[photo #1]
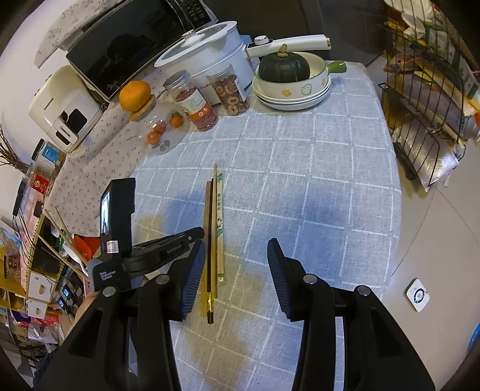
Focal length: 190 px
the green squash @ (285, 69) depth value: 26.4 centimetres
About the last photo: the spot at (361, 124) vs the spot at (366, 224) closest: the spot at (366, 224)
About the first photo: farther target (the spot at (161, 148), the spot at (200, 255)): the spot at (161, 148)
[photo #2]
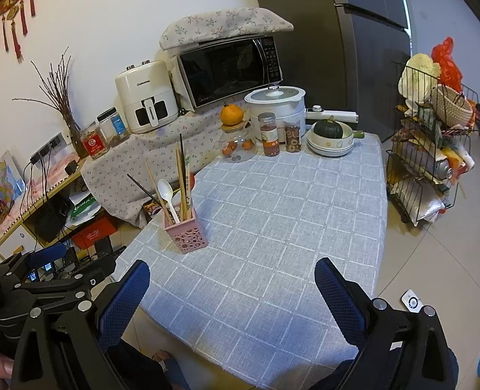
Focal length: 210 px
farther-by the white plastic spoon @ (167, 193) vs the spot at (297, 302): 12.9 centimetres
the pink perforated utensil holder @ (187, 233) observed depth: 43.8 centimetres
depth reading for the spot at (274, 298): 35.4 centimetres
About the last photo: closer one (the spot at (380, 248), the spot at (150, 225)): the spot at (380, 248)
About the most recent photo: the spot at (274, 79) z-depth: 86.0 centimetres
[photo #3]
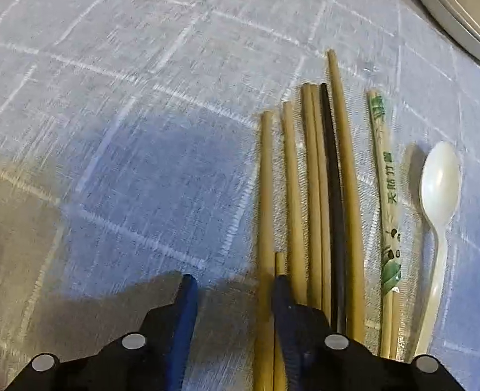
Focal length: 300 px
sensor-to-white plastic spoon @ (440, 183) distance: 16.2 centimetres
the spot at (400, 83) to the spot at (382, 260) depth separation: 4.1 centimetres
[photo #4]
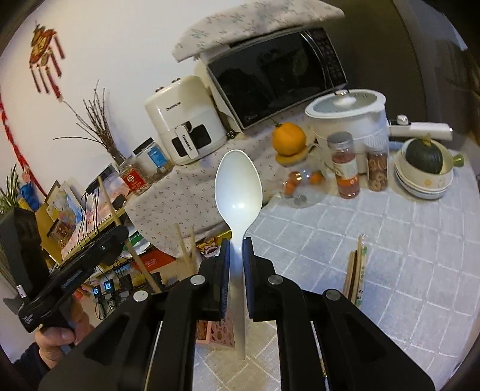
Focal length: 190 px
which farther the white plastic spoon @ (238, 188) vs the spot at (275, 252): the spot at (275, 252)
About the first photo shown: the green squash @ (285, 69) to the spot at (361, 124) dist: 17.2 centimetres
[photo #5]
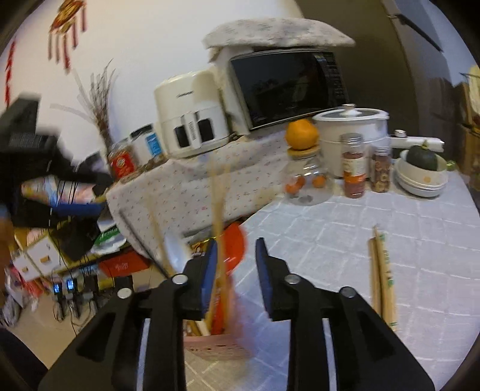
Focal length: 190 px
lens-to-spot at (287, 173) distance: 43.9 centimetres
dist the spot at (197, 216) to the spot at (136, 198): 23.3 centimetres
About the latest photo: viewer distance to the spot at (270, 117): 55.4 centimetres
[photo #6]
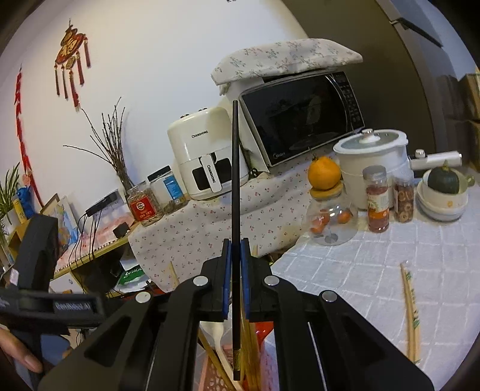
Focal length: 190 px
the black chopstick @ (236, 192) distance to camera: 14.1 centimetres
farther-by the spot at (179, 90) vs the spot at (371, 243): 42.2 centimetres
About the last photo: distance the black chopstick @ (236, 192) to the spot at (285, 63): 54.6 centimetres
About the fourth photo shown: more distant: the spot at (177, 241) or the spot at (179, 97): the spot at (177, 241)
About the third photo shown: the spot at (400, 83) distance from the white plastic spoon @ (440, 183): 8.0 centimetres
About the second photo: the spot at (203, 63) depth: 68.5 centimetres
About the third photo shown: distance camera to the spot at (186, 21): 16.3 centimetres
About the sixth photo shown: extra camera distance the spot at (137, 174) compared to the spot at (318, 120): 27.6 centimetres
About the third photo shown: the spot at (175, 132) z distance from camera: 14.1 centimetres
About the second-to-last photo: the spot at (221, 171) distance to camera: 63.1 centimetres
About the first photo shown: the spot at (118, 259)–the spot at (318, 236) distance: 24.1 centimetres
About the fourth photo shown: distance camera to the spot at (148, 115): 57.6 centimetres
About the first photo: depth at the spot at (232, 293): 24.4 centimetres
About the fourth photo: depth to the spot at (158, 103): 52.3 centimetres
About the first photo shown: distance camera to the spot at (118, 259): 14.4 centimetres
